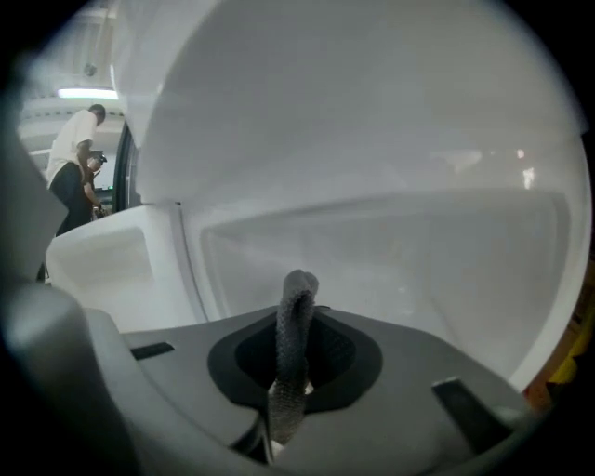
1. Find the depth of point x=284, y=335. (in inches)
~3.1 in
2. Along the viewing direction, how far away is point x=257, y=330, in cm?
~6.6 cm
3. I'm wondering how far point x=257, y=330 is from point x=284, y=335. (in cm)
~2.3 cm
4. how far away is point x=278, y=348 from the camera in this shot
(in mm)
~79 mm
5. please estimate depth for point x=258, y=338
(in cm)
~6.5 cm
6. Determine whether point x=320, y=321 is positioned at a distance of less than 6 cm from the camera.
No
